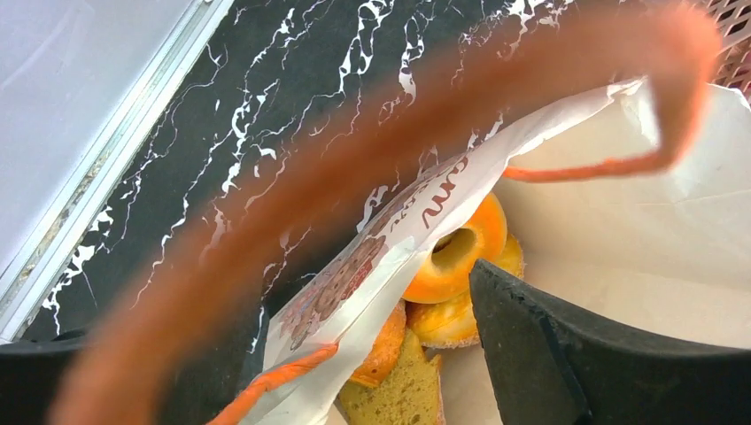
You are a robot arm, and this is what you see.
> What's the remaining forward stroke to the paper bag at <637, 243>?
38mm
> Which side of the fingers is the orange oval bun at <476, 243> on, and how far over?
right: 74mm
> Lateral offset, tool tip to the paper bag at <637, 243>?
right: 145mm
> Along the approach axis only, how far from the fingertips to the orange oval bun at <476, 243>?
71mm
